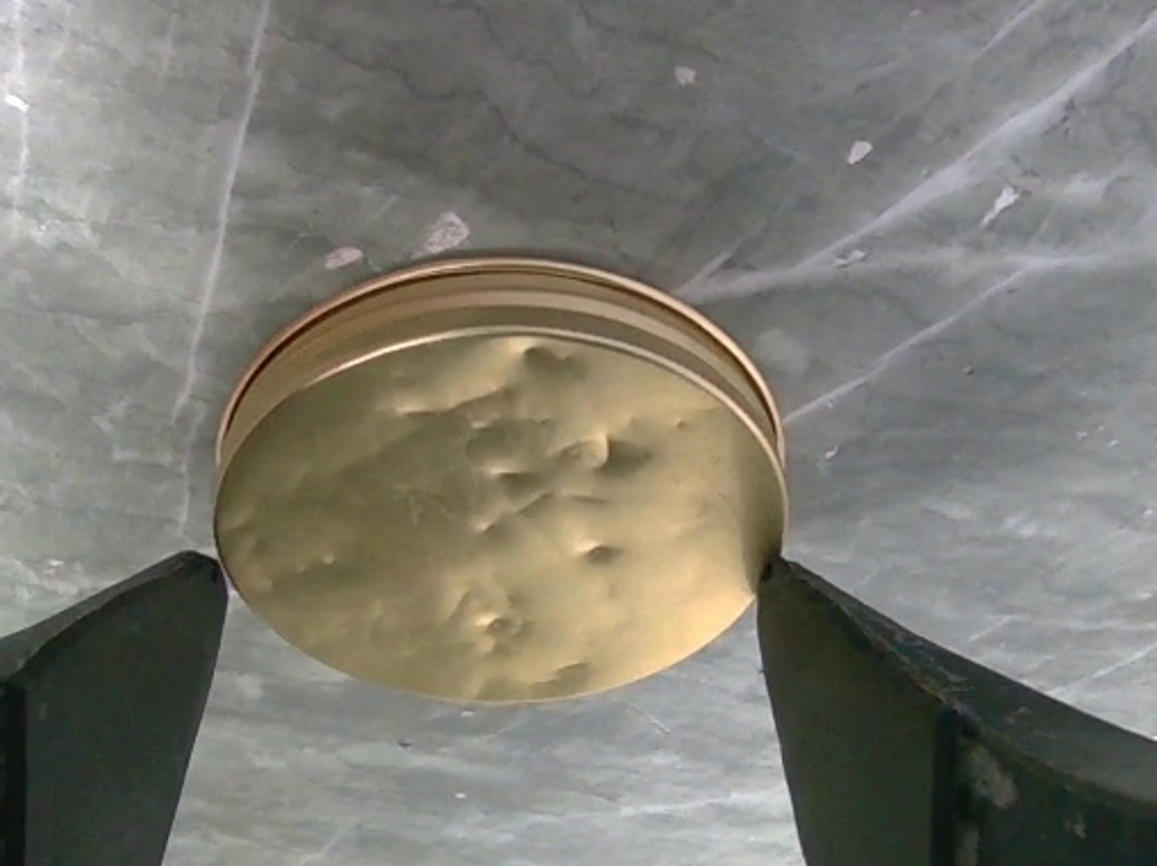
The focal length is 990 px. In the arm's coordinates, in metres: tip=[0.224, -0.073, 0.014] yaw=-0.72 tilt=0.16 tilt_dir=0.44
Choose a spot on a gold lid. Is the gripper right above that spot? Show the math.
Gold lid: at (503, 503)
Going straight down, the gripper lands at: (484, 573)
Offset right in the picture ≈ 0.003 m
Offset up in the picture ≈ 0.018 m
Picture right, in the arm's axes = (cos(yaw), sin(yaw)) = (cos(-0.72), sin(-0.72)) = (0.752, -0.659)
Picture up, in the arm's axes = (-sin(yaw), cos(yaw)) = (0.659, 0.752)
Move = offset right * picture right + offset up * picture up = 0.003 * (0.752, -0.659) + 0.018 * (0.659, 0.752) = (0.014, 0.012) m
Goal = tip + move = (0.224, -0.073) + (0.014, 0.012) = (0.238, -0.061) m
Distance to move = sqrt(0.014^2 + 0.012^2) = 0.018 m
Lined up (within 0.02 m)? 0.018 < 0.02, so yes
